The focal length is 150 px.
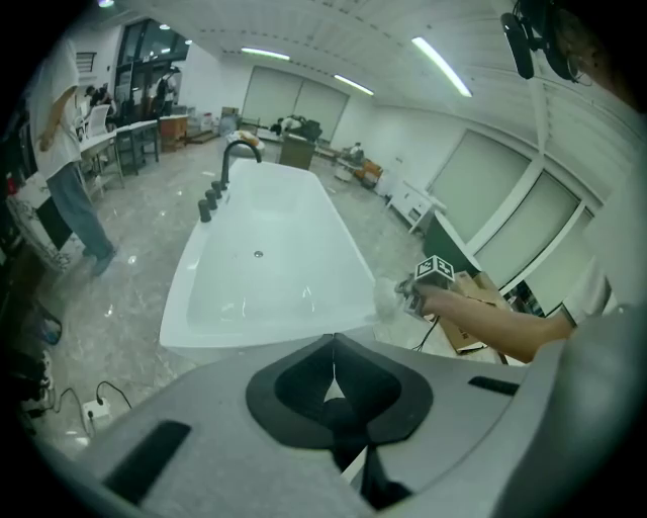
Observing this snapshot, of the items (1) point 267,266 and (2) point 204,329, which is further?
(1) point 267,266

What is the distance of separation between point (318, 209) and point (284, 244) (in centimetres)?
39.9

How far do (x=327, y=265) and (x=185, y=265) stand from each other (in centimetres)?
71.8

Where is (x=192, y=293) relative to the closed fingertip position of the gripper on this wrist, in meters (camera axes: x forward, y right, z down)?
(0.229, -0.385, 0.042)

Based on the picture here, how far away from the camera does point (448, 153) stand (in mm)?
2386

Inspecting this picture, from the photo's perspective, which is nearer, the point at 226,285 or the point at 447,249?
the point at 226,285

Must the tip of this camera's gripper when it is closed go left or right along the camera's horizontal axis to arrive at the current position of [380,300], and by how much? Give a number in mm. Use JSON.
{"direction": "right", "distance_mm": 175}

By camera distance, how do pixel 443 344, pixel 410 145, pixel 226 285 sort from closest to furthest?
pixel 226 285 → pixel 443 344 → pixel 410 145

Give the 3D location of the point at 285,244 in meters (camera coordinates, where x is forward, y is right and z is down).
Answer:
(1.242, -0.353, -0.128)

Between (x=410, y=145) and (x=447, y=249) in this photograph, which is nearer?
(x=447, y=249)

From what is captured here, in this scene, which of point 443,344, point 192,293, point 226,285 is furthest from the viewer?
point 443,344

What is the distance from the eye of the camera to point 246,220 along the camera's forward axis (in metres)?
1.22

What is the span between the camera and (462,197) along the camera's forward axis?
2.32 meters

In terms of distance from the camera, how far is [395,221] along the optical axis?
3.03 meters

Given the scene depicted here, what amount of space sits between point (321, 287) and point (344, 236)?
349 mm

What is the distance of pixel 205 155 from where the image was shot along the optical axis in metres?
2.25

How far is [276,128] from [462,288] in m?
6.61

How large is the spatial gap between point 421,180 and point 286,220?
338.3 centimetres

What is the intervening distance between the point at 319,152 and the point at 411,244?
4.71 meters

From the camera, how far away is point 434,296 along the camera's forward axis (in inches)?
12.96

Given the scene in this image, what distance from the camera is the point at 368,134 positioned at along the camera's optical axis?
4531mm

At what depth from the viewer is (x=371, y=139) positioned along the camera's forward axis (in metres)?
4.41

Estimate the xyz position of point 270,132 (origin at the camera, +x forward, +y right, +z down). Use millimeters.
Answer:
(4341, -2058, -4574)

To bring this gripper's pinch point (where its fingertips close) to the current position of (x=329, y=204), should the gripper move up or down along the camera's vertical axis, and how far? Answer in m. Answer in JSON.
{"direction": "up", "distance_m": 0.439}

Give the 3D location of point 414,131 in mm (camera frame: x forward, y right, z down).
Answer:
(2996, 2293, -3402)

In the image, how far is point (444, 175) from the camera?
260.3 centimetres

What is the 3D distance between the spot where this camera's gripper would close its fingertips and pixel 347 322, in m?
0.40
